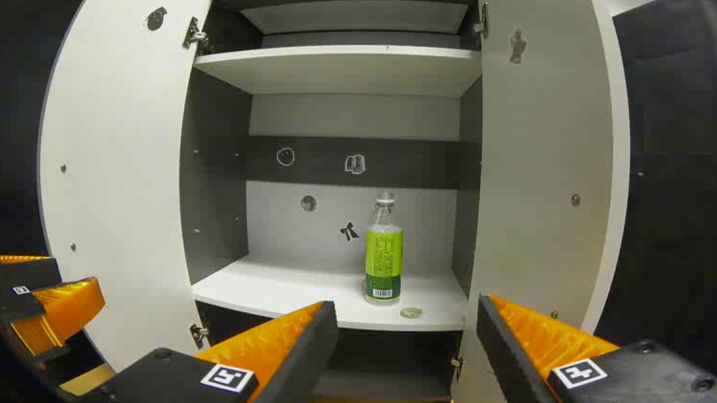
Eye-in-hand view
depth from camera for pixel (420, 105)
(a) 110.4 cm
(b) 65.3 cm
(b)
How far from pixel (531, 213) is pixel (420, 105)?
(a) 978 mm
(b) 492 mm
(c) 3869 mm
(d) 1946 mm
(b)
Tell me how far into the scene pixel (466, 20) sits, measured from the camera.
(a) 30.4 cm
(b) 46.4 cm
(b)
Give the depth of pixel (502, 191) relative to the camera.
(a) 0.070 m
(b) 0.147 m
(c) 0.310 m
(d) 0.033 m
(c)
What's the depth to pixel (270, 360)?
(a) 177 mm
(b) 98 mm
(b)
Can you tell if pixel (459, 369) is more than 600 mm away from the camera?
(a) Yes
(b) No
(b)
